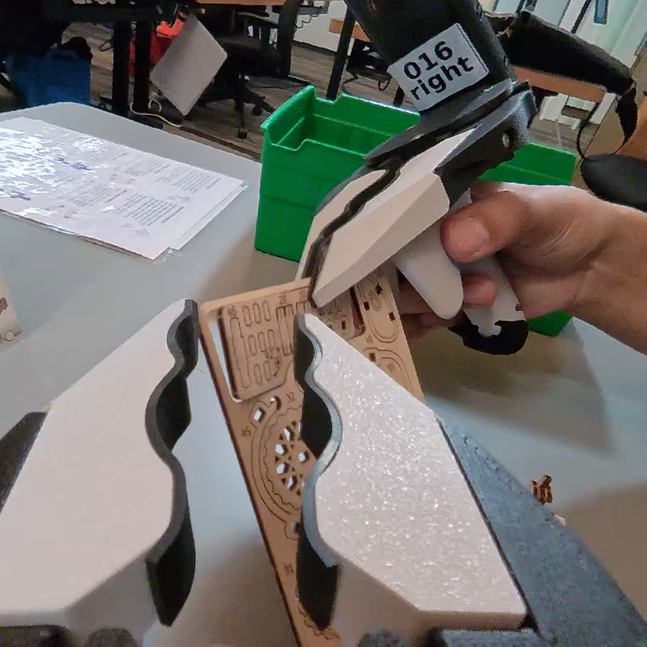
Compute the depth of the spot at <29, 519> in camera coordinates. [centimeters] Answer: about 6.8 cm
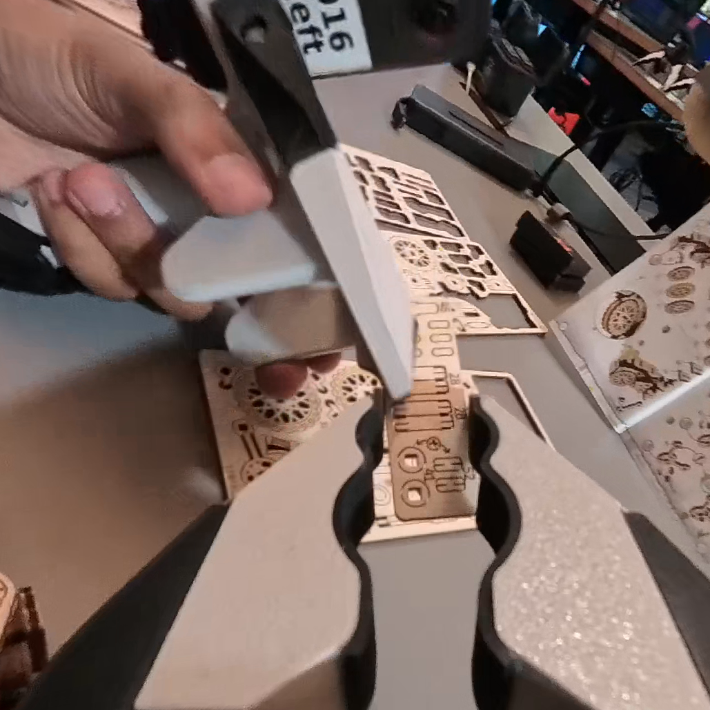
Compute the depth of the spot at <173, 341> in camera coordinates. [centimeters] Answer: about 23.1 cm
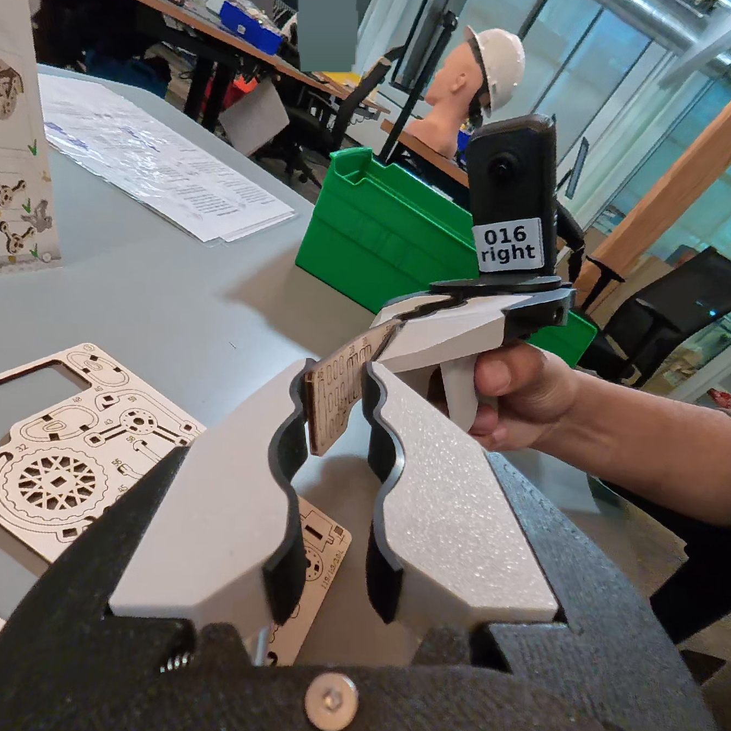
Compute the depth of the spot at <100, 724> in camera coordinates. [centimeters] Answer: about 4.3 cm
